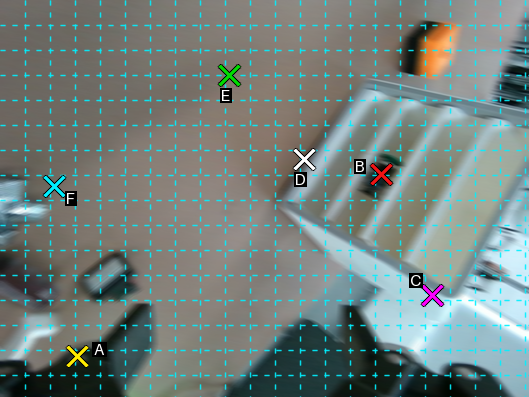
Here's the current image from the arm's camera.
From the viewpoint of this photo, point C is 42.9 cm away.
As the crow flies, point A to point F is 23.7 cm.
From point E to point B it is 32.2 cm.
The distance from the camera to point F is 29.0 cm.
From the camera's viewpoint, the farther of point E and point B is point B.
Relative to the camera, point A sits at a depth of 10.4 cm.
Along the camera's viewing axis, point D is 55.9 cm out.
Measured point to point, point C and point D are 28.6 cm apart.
